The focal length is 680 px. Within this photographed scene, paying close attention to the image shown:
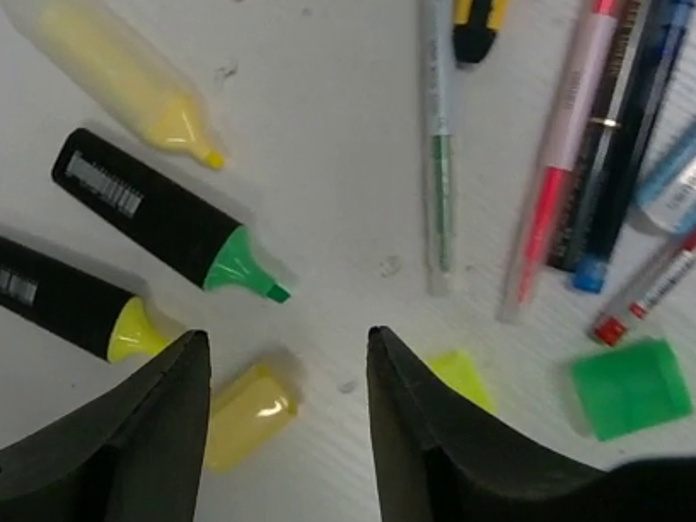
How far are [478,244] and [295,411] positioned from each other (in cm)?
8.7

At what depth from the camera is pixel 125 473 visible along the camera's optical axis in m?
0.079

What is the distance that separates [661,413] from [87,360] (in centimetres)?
20.4

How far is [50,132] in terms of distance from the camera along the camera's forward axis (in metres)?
0.252

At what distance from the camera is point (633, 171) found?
0.211 m

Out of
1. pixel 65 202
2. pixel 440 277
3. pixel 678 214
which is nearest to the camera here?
pixel 678 214

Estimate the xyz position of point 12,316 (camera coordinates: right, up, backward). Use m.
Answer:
(-0.134, -0.022, -0.262)

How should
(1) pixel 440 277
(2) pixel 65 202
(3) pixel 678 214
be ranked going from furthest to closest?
(2) pixel 65 202 → (1) pixel 440 277 → (3) pixel 678 214

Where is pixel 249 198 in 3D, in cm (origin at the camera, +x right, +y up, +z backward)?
(-3.5, 2.2, -24.1)

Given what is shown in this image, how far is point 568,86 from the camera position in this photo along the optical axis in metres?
0.213

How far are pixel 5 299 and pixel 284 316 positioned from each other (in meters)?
0.107

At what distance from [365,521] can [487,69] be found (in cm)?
16.5

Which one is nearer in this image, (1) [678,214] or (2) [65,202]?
(1) [678,214]

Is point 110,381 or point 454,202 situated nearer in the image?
point 454,202

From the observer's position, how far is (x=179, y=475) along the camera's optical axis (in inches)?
4.31

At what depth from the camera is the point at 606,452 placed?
0.757ft

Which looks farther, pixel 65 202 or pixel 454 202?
pixel 65 202

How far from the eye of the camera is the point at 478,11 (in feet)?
0.696

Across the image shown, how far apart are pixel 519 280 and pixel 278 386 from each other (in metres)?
0.090

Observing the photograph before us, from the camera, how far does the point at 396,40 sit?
0.746 feet

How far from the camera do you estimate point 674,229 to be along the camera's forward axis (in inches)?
8.25

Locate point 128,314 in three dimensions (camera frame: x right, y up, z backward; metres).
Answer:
(-0.079, -0.019, -0.240)
